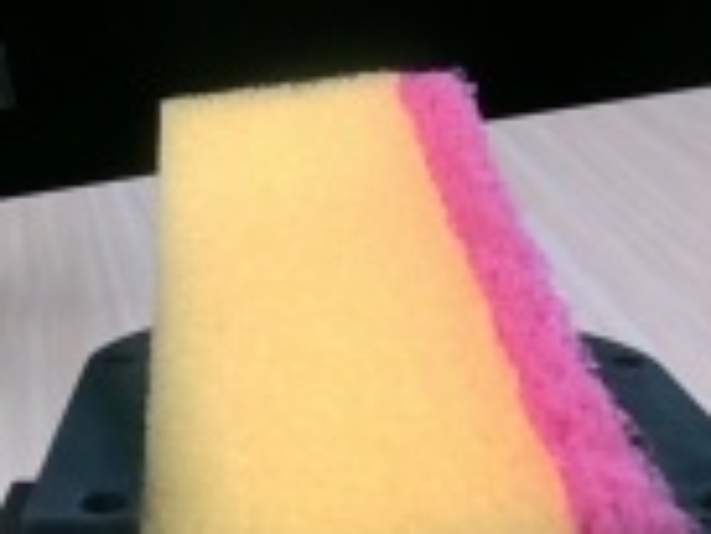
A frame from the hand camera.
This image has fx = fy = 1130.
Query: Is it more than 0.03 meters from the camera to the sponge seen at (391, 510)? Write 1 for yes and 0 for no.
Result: 1
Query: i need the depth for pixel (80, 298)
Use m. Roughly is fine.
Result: Roughly 0.45 meters.
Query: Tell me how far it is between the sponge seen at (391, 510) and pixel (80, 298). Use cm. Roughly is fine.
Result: Looks like 41 centimeters.
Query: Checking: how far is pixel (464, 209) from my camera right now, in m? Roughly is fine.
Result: That's 0.08 meters.
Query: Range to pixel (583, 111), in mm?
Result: Around 587 millimeters.
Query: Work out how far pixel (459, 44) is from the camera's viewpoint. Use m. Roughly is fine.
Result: Depth: 0.90 meters.
